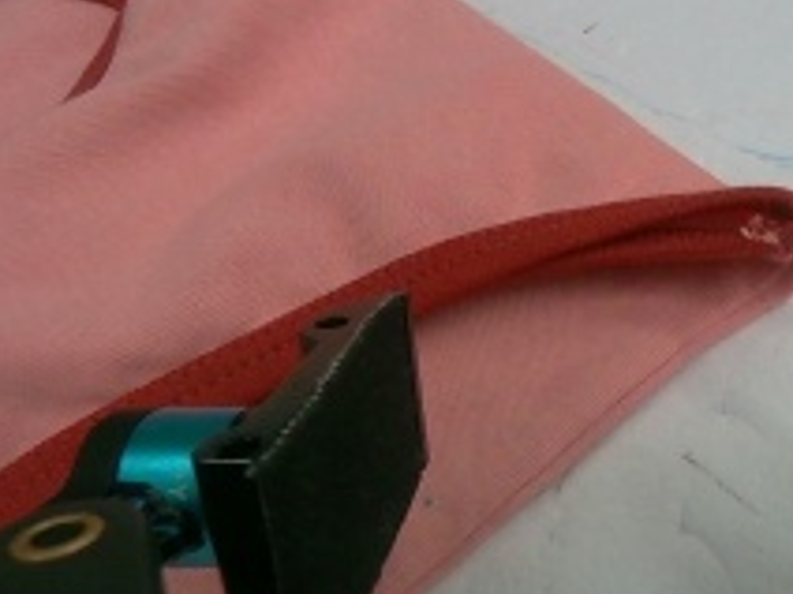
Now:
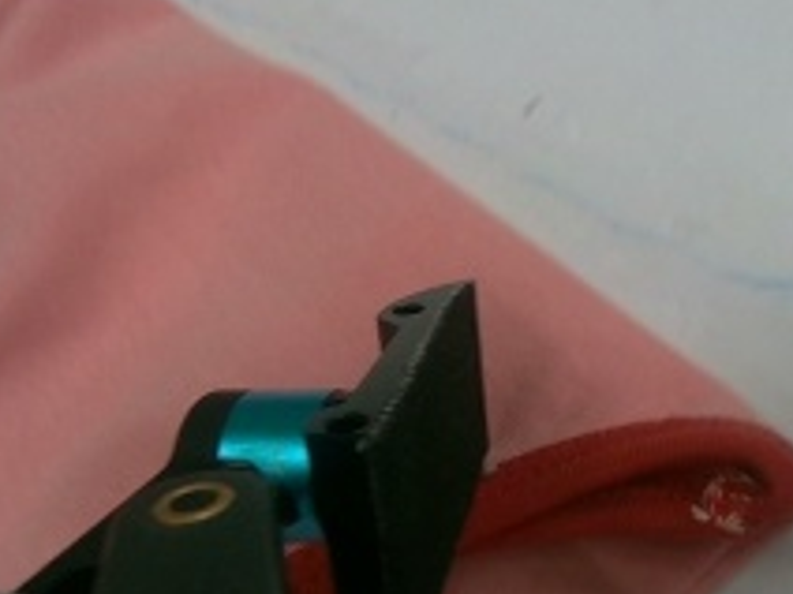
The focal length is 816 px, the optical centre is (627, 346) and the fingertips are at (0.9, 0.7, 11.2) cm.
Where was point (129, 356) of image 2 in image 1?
[272, 130]
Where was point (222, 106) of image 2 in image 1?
out of view
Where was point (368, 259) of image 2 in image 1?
[467, 97]
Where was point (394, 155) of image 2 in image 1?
[489, 33]
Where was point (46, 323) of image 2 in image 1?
[215, 93]
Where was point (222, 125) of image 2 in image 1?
out of view
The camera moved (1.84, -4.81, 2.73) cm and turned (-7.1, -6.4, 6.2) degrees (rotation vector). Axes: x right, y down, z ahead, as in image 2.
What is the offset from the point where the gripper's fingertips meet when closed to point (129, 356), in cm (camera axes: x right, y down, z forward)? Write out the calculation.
Match in image 1: (272, 130)
Lens distortion: small
With the camera's turn undone = (272, 130) rotated by (7.1, 6.4, -6.2) degrees = (338, 65)
Parallax in y = 65 - 356 = -291 px
Pixels from centre = 65 - 346 = -281 px
Depth = (focal length × move down - pixels from centre × move ahead) / parallax = (816 × (-4.81) - (-281) × 2.73) / (-291) = (-3924.96 - (-767.13)) / (-291) = -3157.83 / (-291) = 10.9 cm
Right of the camera = (x - centre x) × depth / focal length = (129 - 627) × 10.9 / 816 = -6.7 cm
Down from the camera = (y - centre y) × depth / focal length = (356 - 346) × 10.9 / 816 = 0.1 cm
From the fingertips = (right, down, depth) - fingertips = (-6.7, 0.1, 10.9) - (0.9, 0.7, 11.2) = (-7.6, -0.6, -0.3) cm
Between the fingers? no
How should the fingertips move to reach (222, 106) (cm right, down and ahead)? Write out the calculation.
Match in image 1: out of view, so can't triangulate
Depth by eye ≈ 12.1 cm
Right of the camera = (x - centre x) × depth / focal length = (222 - 627) × 12.1 / 816 = -6.0 cm
Down from the camera = (y - centre y) × depth / focal length = (106 - 346) × 12.1 / 816 = -3.6 cm
From the fingertips = (right, down, depth) - fingertips = (-6.0, -3.6, 12.1) - (0.9, 0.7, 11.2) = (-6.9, -4.3, 0.9) cm
Between the fingers? no
